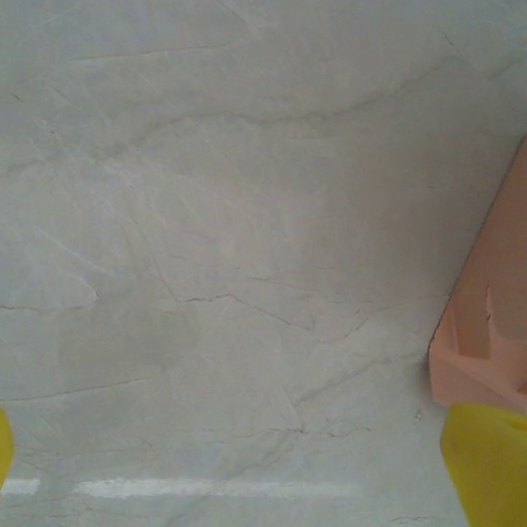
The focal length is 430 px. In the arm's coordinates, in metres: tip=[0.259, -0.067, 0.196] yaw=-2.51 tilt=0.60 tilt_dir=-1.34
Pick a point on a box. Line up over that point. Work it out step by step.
Box: pixel (519, 296)
Spot straight below the gripper: (148, 347)
Offset right in the picture ≈ 0.210 m
Offset up in the picture ≈ 0.030 m
Picture right, in the arm's axes = (cos(yaw), sin(yaw)) = (cos(-2.51), sin(-2.51)) = (-0.807, -0.590)
Picture up, in the arm's axes = (-sin(yaw), cos(yaw)) = (0.590, -0.807)
Move = offset right × picture right + offset up × picture up = 0.210 × (-0.807, -0.590) + 0.030 × (0.590, -0.807) = (-0.152, -0.148) m
Target = tip + move = (0.259, -0.067) + (-0.152, -0.148) = (0.107, -0.215) m
Length of the move = √((-0.152)² + (-0.148)²) = 0.212 m
Lined up to begin with (within 0.02 m)? 0.212 ≥ 0.02, so no
